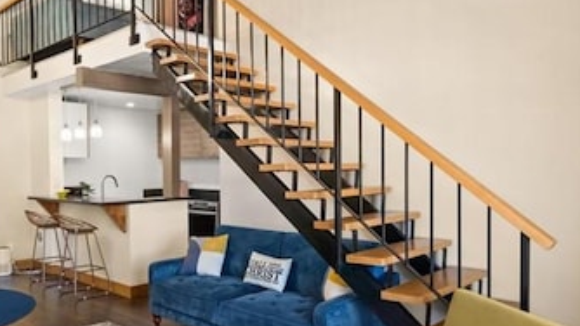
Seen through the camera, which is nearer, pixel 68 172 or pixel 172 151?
pixel 172 151

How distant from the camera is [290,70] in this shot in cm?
475

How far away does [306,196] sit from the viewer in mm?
3407

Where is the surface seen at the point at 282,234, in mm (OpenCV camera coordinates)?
(-61, 581, 4231)

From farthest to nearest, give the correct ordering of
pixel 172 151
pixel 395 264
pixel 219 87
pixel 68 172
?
pixel 68 172, pixel 172 151, pixel 219 87, pixel 395 264

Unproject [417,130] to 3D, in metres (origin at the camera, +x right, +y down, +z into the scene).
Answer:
(0.90, -0.22, 3.76)

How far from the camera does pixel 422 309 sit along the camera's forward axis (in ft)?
12.7

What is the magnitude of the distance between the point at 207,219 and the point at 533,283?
5255mm

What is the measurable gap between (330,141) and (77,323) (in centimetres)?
266

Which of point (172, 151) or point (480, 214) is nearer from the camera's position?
point (480, 214)

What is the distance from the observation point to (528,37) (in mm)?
3278

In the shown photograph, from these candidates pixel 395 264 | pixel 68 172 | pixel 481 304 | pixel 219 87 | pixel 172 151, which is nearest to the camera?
pixel 481 304

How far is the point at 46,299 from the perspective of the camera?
210 inches

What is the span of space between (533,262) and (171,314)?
2.63 metres

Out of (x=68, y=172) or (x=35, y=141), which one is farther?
(x=68, y=172)

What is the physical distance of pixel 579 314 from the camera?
121 inches

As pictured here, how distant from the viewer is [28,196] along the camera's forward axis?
6963 mm

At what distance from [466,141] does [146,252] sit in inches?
137

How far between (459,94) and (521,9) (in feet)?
2.06

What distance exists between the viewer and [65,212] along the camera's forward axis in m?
6.45

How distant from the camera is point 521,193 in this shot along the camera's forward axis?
3.29 m

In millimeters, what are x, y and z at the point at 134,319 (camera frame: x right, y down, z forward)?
(-1355, 1377, 4584)

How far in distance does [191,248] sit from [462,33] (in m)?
2.70
